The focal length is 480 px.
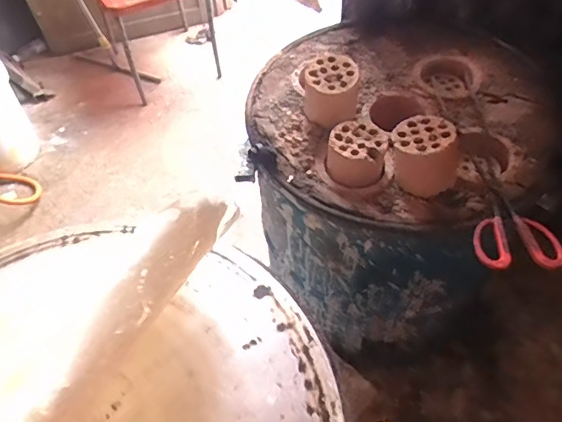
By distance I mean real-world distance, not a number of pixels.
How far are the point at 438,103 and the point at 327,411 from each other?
659 mm

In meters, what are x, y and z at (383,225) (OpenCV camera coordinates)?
(0.160, 0.022, 0.753)

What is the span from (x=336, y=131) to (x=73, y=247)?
46.7cm

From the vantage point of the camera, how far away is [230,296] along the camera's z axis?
657mm

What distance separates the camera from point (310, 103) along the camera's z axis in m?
0.899

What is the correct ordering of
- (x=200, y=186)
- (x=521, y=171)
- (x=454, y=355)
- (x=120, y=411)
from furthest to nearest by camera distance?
1. (x=200, y=186)
2. (x=454, y=355)
3. (x=521, y=171)
4. (x=120, y=411)

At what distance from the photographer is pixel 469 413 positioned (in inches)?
48.81

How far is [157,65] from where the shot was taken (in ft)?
7.231

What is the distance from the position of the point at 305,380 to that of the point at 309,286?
452mm

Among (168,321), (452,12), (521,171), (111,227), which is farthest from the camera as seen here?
(452,12)

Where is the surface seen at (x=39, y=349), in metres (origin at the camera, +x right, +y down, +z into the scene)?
(-0.308, 0.176, 0.609)

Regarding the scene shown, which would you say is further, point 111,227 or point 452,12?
point 452,12

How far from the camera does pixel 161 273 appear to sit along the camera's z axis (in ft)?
1.155

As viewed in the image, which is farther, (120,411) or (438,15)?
(438,15)

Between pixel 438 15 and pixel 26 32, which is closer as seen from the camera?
pixel 438 15

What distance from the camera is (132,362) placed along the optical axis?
59.0 centimetres

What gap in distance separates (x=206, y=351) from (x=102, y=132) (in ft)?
4.850

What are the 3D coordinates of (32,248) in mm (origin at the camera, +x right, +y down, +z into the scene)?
(-369, 56, 709)

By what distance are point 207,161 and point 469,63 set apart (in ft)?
3.484

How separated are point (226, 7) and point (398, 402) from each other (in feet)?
6.539

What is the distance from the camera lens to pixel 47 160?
181.4cm

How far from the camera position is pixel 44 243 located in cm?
71.5

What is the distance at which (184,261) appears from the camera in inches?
15.50
